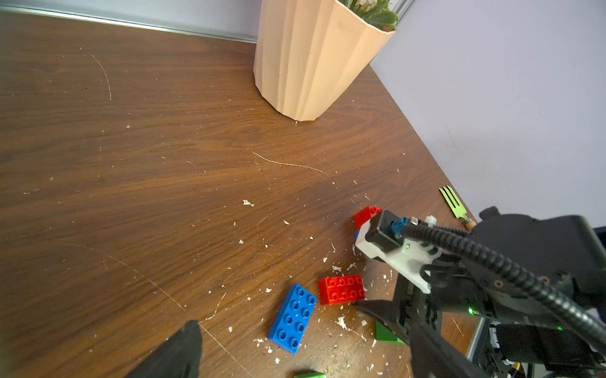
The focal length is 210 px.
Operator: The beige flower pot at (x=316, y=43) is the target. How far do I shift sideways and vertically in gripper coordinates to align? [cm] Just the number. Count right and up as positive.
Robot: [1.8, 13.6]
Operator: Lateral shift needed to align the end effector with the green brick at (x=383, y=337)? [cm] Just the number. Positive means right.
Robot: 11.4
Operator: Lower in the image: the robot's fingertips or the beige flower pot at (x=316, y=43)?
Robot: The robot's fingertips.
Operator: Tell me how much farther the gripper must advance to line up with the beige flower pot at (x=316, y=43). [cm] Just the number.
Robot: 27.7
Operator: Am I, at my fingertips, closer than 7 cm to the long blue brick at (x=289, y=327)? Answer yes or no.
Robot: No.
